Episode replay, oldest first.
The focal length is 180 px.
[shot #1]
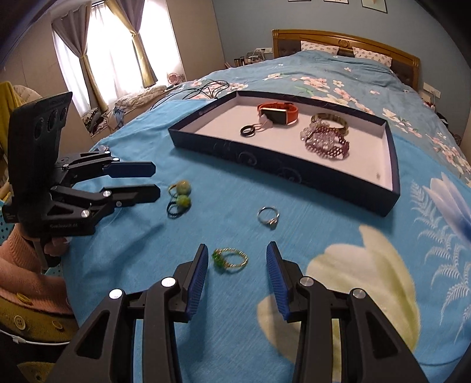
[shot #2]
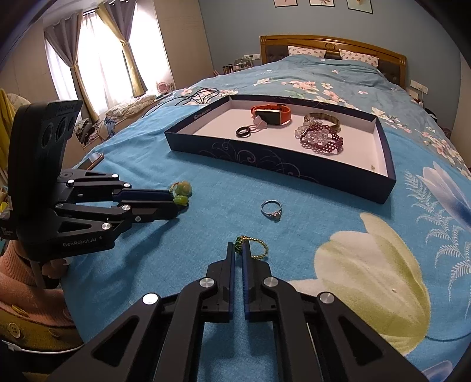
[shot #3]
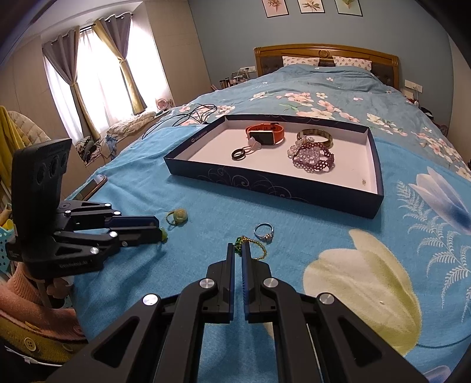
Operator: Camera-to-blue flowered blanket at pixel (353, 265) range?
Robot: 12.1 centimetres
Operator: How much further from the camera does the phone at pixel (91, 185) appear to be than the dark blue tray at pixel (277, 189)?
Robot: 14.4 centimetres
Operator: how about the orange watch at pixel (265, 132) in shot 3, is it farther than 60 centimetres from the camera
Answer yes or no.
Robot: No
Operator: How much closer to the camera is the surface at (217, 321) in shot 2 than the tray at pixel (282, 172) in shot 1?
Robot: 10.8 centimetres
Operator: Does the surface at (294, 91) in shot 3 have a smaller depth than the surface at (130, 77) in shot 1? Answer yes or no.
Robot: Yes
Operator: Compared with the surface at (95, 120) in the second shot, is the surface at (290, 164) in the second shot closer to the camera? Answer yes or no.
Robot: Yes
